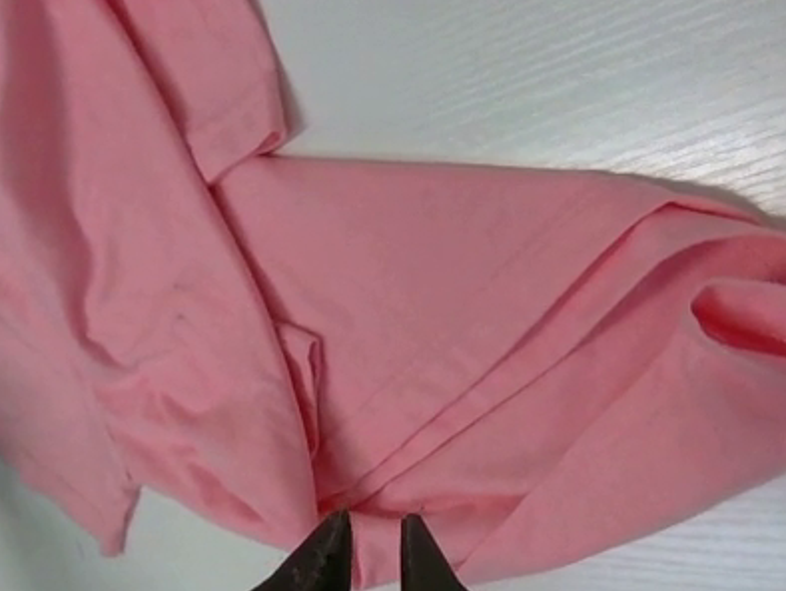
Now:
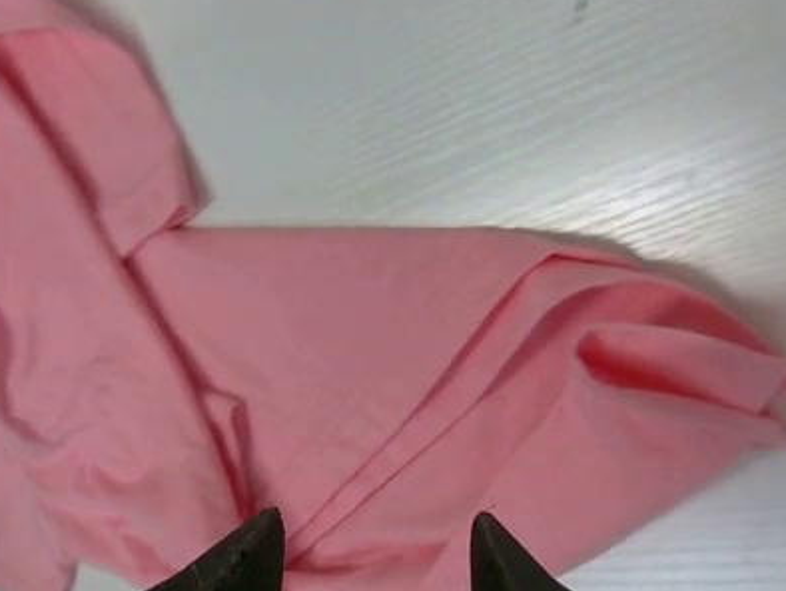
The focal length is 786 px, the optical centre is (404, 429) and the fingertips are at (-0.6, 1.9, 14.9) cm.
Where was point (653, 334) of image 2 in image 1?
[775, 293]
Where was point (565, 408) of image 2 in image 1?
[665, 366]
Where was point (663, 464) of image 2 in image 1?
[769, 431]
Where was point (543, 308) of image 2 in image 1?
[654, 259]
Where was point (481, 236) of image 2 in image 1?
[591, 180]
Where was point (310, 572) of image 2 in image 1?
[376, 514]
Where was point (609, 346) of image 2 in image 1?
[727, 303]
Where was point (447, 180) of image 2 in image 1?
[558, 118]
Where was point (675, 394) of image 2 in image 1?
out of view
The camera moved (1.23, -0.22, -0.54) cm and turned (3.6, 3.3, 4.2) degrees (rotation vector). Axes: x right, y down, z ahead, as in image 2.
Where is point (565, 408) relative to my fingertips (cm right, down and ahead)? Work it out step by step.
Match in image 1: (665, 366)
Lens distortion: small
With the camera's turn undone = (665, 366) rotated by (-3.6, -3.3, -4.2) degrees = (611, 399)
Shift in x = 611 - 565 = 46 px
Pixels from centre = 611 - 404 = 207 px
Depth = (focal length * move right - pixels from centre * move ahead) / shift = (786 * 1.23 - 207 * (-0.54)) / 46 = (966.78 - (-111.78)) / 46 = 1078.56 / 46 = 23.4 cm
Right of the camera = (x - centre x) * depth / focal length = (565 - 404) * 23.4 / 786 = 4.8 cm
Down from the camera = (y - centre y) * depth / focal length = (408 - 429) * 23.4 / 786 = -0.6 cm
From the fingertips = (right, down, depth) - fingertips = (4.8, -0.6, 23.4) - (-0.6, 1.9, 14.9) = (5.4, -2.5, 8.5) cm
Is that point where the fingertips would close? no
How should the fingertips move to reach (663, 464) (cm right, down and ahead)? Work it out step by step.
Match in image 1: (769, 431)
Lens distortion: small
With the camera's turn undone = (769, 431) rotated by (-3.6, -3.3, -4.2) degrees = (717, 455)
Shift in x = 717 - 663 = 54 px
Pixels from centre = 717 - 404 = 313 px
Depth = (focal length * move right - pixels from centre * move ahead) / shift = (786 * 1.23 - 313 * (-0.54)) / 54 = (966.78 - (-169.02)) / 54 = 1135.8 / 54 = 21.0 cm
Right of the camera = (x - centre x) * depth / focal length = (663 - 404) * 21.0 / 786 = 6.9 cm
Down from the camera = (y - centre y) * depth / focal length = (464 - 429) * 21.0 / 786 = 0.9 cm
From the fingertips = (right, down, depth) - fingertips = (6.9, 0.9, 21.0) - (-0.6, 1.9, 14.9) = (7.5, -1.0, 6.1) cm
Is that point where the fingertips would close? no
